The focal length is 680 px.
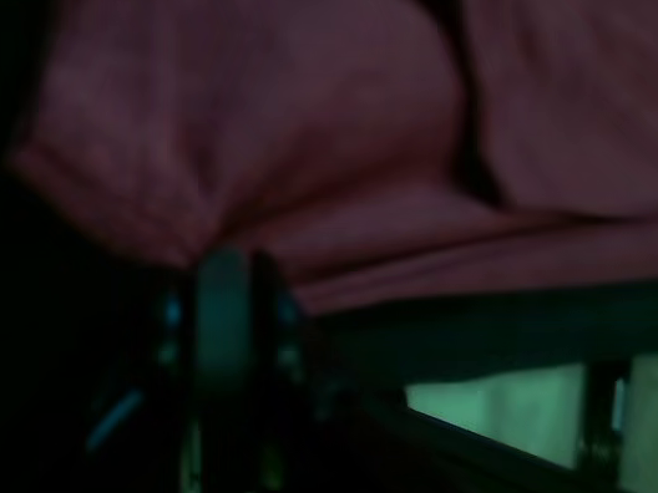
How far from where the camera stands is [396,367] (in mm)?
212

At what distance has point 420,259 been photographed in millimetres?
206

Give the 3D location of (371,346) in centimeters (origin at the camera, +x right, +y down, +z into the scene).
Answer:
(1.2, 3.0, 20.5)

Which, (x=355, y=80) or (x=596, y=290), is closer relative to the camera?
(x=355, y=80)

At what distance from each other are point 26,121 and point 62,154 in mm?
11

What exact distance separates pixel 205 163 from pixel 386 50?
6.2 centimetres

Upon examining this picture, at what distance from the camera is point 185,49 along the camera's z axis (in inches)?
6.43

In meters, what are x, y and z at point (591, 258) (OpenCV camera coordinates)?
(0.085, 0.005, 0.245)

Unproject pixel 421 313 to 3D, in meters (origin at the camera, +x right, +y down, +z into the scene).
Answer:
(0.027, 0.021, 0.214)

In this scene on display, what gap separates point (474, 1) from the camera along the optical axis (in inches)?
8.07

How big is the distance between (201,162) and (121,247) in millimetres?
28

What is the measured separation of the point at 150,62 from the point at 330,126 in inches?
1.95

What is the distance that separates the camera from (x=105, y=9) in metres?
0.154

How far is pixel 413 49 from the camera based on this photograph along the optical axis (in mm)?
198

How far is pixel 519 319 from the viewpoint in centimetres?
23.6

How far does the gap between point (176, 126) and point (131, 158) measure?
0.044 ft

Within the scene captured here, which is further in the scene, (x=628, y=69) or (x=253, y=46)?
(x=628, y=69)

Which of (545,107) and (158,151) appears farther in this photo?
(545,107)

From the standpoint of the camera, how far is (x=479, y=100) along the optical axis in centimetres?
21.1

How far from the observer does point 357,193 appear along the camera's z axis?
19.4cm

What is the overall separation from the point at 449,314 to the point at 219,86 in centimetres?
10.2
